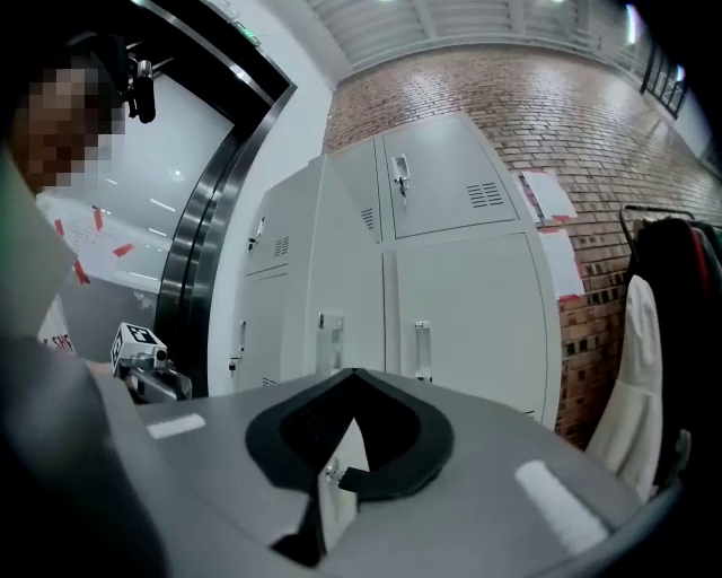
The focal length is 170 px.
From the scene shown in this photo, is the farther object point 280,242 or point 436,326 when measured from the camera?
point 280,242

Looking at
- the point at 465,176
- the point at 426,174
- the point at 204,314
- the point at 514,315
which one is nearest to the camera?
the point at 514,315

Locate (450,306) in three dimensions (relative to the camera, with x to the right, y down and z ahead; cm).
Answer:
(15.6, 3.4, 27.6)

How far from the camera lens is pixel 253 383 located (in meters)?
0.459

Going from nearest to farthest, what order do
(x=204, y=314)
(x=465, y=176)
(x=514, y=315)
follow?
(x=514, y=315) < (x=465, y=176) < (x=204, y=314)

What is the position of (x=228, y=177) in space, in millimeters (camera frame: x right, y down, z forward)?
(-591, -486, 568)

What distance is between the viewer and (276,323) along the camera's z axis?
0.461 metres

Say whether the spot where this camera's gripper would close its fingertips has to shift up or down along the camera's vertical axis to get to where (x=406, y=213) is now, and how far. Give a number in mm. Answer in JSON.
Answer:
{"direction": "up", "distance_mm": 219}

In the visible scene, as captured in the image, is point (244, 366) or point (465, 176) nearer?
point (465, 176)

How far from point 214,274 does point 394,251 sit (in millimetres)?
640

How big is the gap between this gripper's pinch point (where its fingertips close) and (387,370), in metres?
0.232

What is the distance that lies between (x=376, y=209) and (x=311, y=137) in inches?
55.99

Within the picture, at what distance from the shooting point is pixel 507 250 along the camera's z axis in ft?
0.824

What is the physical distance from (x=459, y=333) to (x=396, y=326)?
0.373 feet

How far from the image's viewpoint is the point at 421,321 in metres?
0.292

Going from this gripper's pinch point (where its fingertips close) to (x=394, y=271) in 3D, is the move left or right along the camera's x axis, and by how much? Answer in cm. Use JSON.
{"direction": "right", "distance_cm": 7.5}

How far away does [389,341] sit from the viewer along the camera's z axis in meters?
0.314

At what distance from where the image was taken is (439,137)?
0.370 m

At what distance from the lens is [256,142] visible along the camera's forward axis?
67.3cm

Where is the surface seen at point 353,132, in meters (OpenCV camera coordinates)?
(-0.065, -1.352, 1.193)

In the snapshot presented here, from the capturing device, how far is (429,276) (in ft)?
1.000

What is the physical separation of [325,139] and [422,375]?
2.011 metres

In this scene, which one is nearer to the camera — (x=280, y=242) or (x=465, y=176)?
(x=465, y=176)

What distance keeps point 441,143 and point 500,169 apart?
179mm

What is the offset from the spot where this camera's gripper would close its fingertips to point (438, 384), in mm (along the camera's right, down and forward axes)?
(138, 112, 145)

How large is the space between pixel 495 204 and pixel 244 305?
80.8 cm

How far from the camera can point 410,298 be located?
0.310 m
